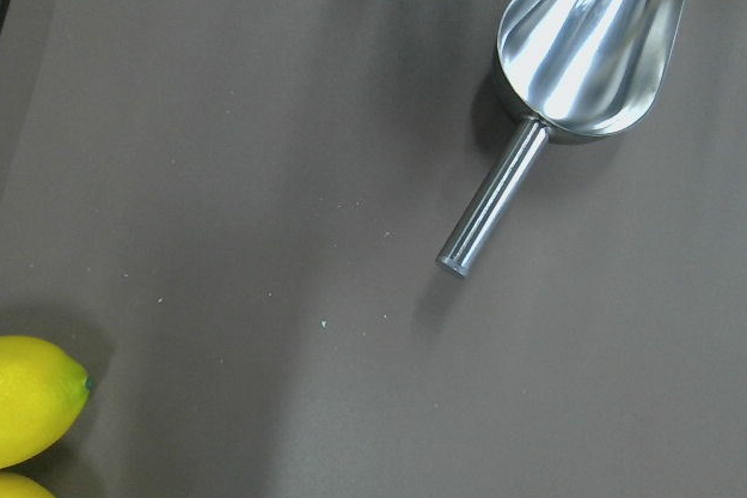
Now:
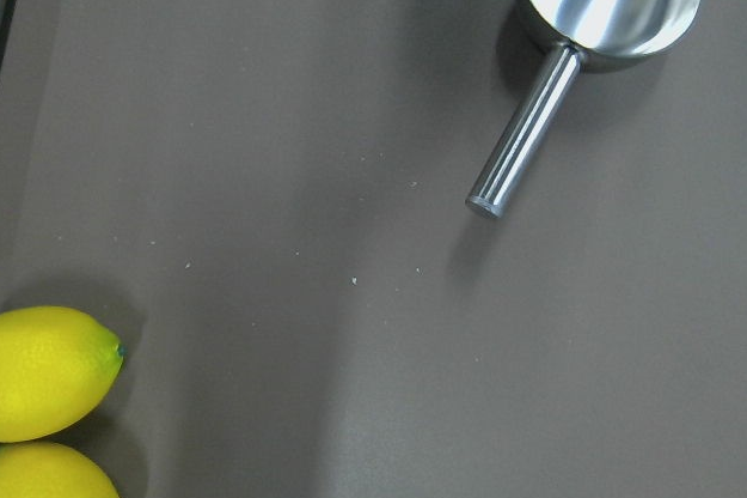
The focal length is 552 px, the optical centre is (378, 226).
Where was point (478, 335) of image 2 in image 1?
[439, 382]
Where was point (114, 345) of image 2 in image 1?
[82, 378]
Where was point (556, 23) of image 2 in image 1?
[527, 98]
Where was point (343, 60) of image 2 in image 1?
[326, 110]
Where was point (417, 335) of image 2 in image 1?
[381, 380]
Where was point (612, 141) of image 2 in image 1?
[574, 205]
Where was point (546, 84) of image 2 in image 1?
[516, 154]
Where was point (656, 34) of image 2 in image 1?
[618, 112]
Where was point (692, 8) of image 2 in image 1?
[651, 93]
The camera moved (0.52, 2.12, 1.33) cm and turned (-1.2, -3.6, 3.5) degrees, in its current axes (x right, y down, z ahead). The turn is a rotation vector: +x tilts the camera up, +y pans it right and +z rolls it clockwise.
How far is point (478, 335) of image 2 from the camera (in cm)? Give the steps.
In image 1: (439, 382)
Lens distortion: small
With the camera's turn undone = (439, 382) rotated by (1.2, 3.6, -3.5) degrees = (483, 366)
Shift in y = 366 - 335 = 31 px
Pixels from centre = 366 - 226 = 140 px
Depth = (focal length * move down - pixels from centre * move ahead) / shift = (552 * 2.12 - 140 * 1.33) / 31 = (1170.24 - 186.2) / 31 = 984.04 / 31 = 31.7 cm
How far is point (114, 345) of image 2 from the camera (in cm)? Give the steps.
In image 1: (82, 378)
Lens distortion: small
With the camera's turn undone = (82, 378) rotated by (1.2, 3.6, -3.5) degrees = (136, 377)
Shift in y = 377 - 345 = 32 px
Pixels from centre = 377 - 226 = 151 px
Depth = (focal length * move down - pixels from centre * move ahead) / shift = (552 * 2.12 - 151 * 1.33) / 32 = (1170.24 - 200.83) / 32 = 969.41 / 32 = 30.3 cm
